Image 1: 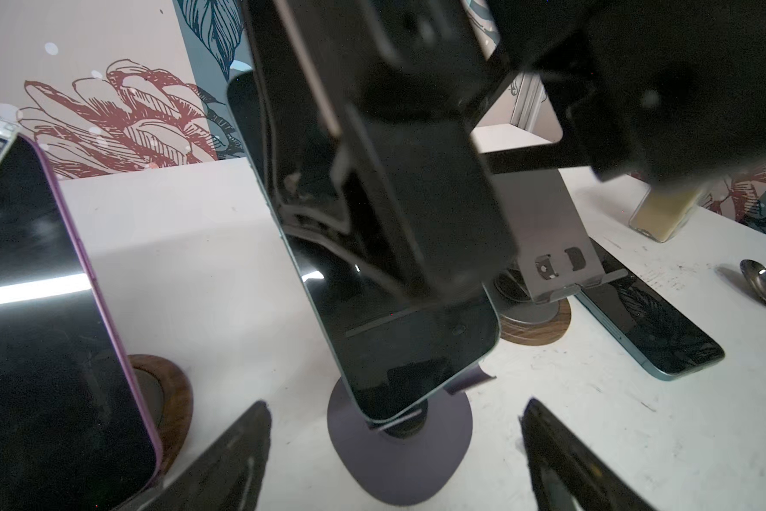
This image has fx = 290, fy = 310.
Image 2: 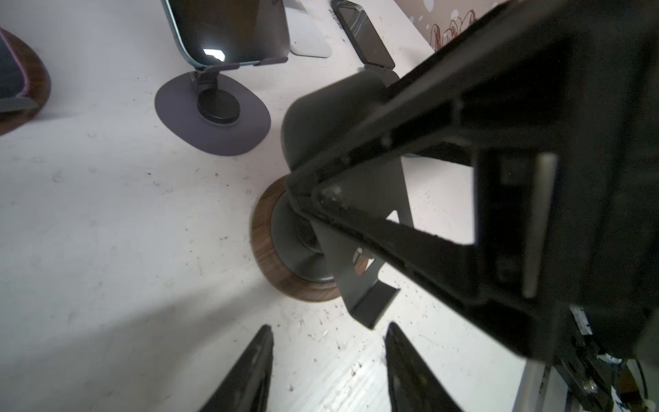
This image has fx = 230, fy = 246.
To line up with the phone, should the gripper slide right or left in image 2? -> left
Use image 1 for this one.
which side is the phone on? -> right
